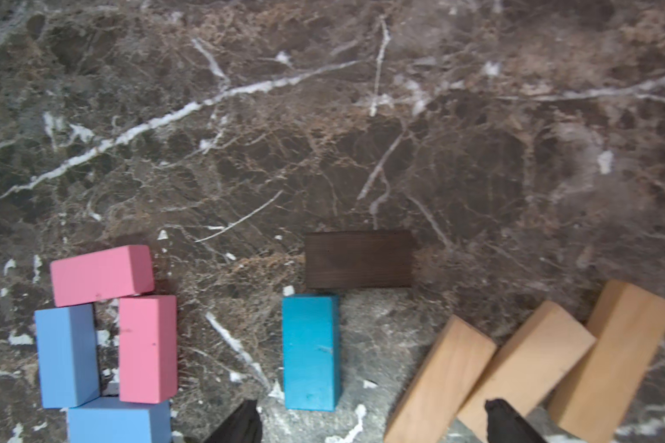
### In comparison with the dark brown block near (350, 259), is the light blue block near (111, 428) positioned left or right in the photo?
left

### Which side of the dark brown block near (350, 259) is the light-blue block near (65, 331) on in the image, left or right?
left

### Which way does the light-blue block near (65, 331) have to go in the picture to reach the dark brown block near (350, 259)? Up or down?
up

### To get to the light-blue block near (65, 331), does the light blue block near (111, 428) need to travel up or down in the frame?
up

